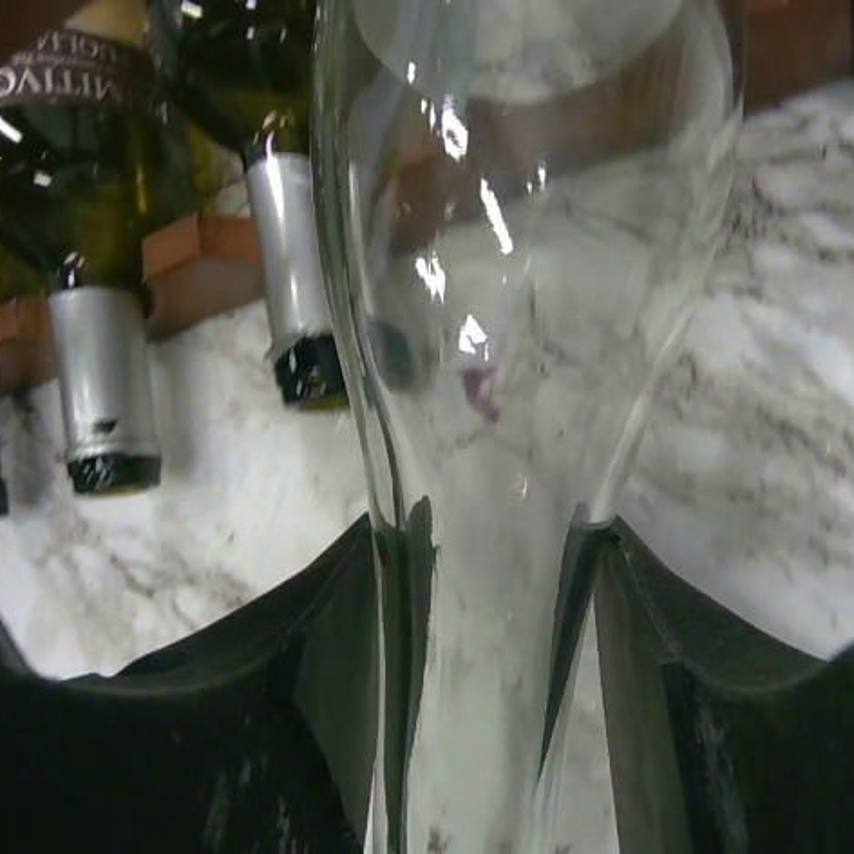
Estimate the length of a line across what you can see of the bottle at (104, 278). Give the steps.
True span ≈ 13.7 cm
Endpoints: (34, 44), (160, 462)
Span in pixels = √((160 − 34)² + (462 − 44)²) = 437 px
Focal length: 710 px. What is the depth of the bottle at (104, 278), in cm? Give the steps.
Depth = focal length × true span ÷ span in pixels = 710 × 13.7 ÷ 437 = 22.3 cm
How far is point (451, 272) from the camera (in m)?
0.14
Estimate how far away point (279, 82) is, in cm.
19.7
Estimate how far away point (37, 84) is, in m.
0.22
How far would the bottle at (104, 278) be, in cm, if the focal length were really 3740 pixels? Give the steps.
Depth = focal length × true span ÷ span in pixels = 3740 × 13.7 ÷ 437 = 117.2 cm
